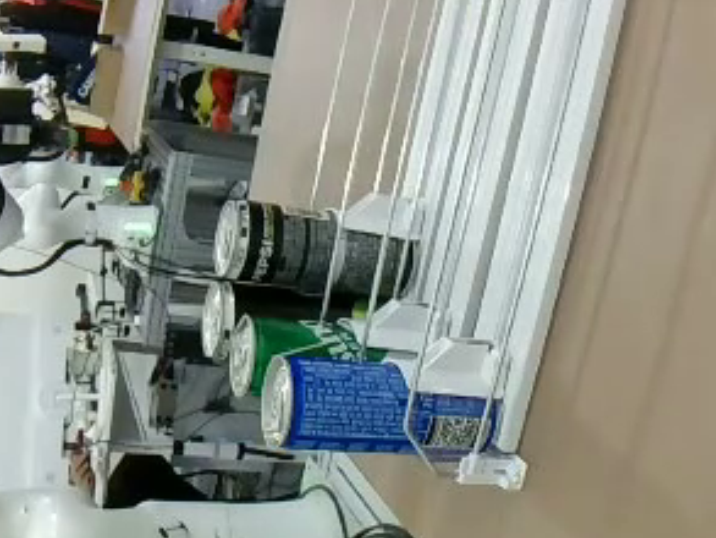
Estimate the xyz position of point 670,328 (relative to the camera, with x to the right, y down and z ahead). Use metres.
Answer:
(0.149, 0.026, 0.406)

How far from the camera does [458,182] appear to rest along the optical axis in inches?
24.08

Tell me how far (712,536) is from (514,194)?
0.254 meters

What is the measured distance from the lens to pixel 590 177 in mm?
482

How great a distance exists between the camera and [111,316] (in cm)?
317.3

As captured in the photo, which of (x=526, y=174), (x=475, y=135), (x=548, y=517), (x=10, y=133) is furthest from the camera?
(x=10, y=133)

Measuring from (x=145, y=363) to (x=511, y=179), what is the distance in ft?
10.846

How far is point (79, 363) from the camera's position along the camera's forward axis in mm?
2885

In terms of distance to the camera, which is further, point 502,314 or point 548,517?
point 502,314

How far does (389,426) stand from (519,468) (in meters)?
0.082

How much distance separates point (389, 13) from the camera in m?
0.782

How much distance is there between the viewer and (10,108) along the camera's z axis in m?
0.954

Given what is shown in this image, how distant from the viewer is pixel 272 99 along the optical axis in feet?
3.626

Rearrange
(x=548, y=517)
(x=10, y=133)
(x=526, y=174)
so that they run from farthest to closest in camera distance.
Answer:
(x=10, y=133) > (x=526, y=174) > (x=548, y=517)

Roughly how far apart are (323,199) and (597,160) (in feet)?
1.412

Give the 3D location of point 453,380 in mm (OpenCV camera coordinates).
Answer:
(55, 63, 507)

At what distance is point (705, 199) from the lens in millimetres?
395

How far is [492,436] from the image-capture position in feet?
1.704

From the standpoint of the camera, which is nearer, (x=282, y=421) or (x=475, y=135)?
(x=282, y=421)

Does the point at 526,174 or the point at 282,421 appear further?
the point at 526,174

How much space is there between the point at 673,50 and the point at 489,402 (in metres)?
0.225

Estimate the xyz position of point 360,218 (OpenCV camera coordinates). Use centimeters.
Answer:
(0.2, -3.6, 63.2)

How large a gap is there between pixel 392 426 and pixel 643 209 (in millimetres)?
182
